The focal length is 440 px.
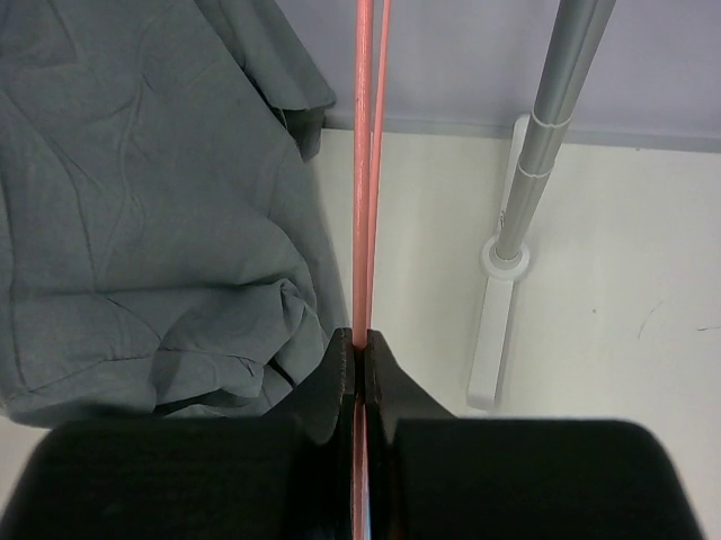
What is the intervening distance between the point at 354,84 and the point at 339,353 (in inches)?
20.42

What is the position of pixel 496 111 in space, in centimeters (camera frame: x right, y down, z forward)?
(16.9, -21.0, 56.5)

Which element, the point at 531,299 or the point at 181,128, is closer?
the point at 181,128

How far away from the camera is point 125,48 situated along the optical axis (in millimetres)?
295

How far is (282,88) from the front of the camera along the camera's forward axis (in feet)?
1.495

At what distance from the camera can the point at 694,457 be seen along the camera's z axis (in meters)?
0.459

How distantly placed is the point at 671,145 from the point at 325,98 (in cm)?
44.0

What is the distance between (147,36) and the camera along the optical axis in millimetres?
311

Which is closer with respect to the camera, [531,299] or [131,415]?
[131,415]

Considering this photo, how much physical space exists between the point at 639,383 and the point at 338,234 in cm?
39.3

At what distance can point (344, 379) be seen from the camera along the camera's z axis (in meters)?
0.095

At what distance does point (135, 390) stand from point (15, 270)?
0.332ft

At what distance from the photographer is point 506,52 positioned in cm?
46.3

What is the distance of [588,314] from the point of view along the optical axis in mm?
509

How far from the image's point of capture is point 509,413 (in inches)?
19.56

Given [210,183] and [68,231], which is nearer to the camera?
[68,231]

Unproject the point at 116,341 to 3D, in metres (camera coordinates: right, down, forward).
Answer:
(-0.151, 0.041, 0.266)

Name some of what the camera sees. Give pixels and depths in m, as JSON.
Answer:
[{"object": "white table", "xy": [631, 338], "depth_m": 0.496}]
